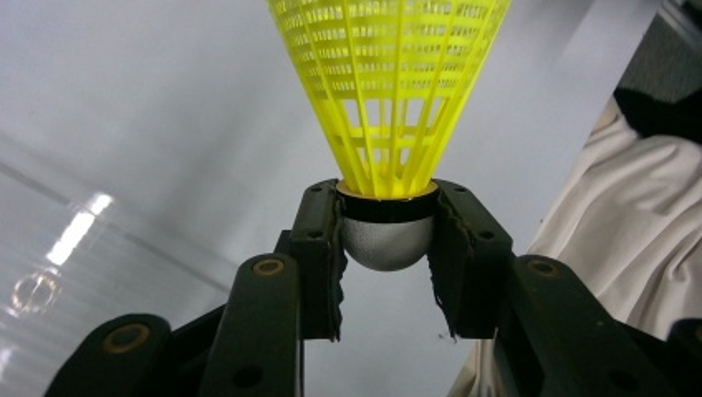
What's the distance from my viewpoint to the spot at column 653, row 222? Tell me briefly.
Estimated at 31.5 cm.
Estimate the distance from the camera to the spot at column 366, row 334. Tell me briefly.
I'd estimate 27.6 cm.
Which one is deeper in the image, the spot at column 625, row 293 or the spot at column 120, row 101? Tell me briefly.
The farther one is the spot at column 625, row 293.
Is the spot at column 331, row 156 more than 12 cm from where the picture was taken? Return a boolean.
true
